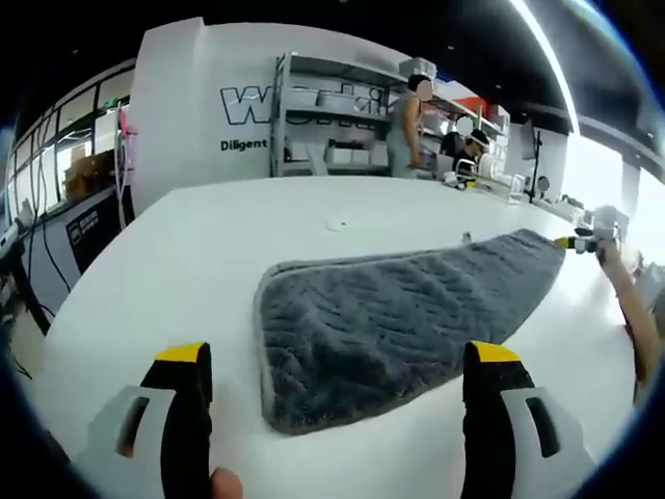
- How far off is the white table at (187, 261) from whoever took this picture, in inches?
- Estimated at 9.7 inches.
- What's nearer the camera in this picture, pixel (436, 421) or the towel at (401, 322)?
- Going with pixel (436, 421).
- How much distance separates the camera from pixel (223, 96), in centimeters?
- It's 173.7 centimeters away.
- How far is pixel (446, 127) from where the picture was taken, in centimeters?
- About 251.8 centimeters.
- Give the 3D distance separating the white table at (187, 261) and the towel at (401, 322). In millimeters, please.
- Somewhere around 266 millimeters.
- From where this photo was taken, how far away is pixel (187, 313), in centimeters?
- The depth is 16.6 centimeters.
